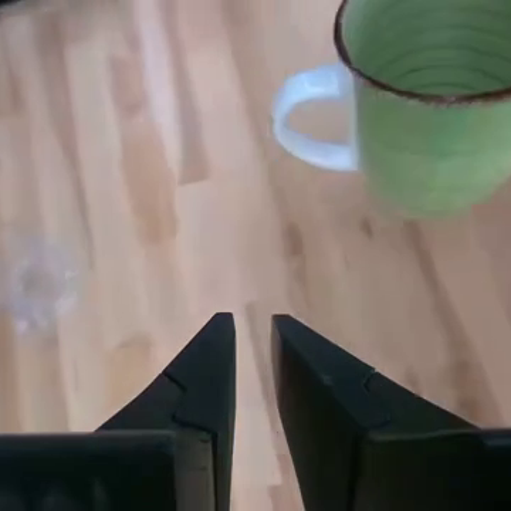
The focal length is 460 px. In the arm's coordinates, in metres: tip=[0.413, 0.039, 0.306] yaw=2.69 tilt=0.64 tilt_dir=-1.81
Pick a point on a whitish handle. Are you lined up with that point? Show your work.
Whitish handle: at (307, 121)
Going straight down, the gripper lands at: (285, 369)
Offset right in the image ≈ 0.030 m
Offset up in the image ≈ 0.241 m
Image right, in the arm's axes = (cos(yaw), sin(yaw)) = (cos(2.69), sin(2.69)) = (-0.900, 0.436)
Image up, in the arm's axes = (-sin(yaw), cos(yaw)) = (-0.436, -0.900)
Move = offset right × image right + offset up × image up = 0.030 × (-0.900, 0.436) + 0.241 × (-0.436, -0.900) = (-0.132, -0.204) m
Goal = tip + move = (0.413, 0.039) + (-0.132, -0.204) = (0.281, -0.165) m
Length of the move = √((-0.132)² + (-0.204)²) = 0.243 m
Lined up (within 0.02 m)? 0.243 ≥ 0.02, so no
